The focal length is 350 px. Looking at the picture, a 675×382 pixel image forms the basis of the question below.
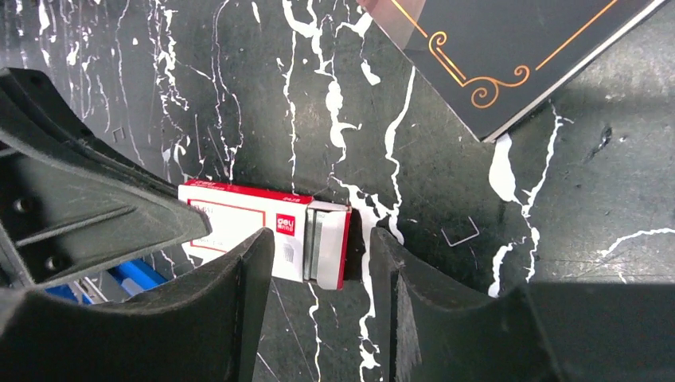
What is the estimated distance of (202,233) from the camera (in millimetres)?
168

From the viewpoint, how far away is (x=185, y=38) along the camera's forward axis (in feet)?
0.63

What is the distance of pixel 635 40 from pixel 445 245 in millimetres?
88

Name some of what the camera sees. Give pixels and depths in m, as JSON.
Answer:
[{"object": "small white box", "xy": [239, 222], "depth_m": 0.164}, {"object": "staples", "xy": [313, 252], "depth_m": 0.157}]

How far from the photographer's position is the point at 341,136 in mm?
154

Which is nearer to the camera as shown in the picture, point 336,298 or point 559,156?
point 559,156

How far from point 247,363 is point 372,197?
81mm

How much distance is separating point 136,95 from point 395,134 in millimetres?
181

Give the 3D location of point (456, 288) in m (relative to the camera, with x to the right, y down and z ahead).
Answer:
(0.027, 0.022, 0.080)

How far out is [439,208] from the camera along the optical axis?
13.7cm

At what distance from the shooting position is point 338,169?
157mm

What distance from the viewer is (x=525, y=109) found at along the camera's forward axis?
0.10 metres

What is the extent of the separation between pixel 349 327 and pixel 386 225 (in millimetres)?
57

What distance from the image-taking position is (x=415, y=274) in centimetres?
9.0

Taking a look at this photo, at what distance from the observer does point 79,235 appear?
0.540 feet

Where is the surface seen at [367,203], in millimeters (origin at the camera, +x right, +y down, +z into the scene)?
(13, 4, 153)

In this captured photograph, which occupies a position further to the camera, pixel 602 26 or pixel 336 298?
pixel 336 298

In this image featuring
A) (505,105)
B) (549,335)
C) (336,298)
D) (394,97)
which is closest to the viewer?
(549,335)
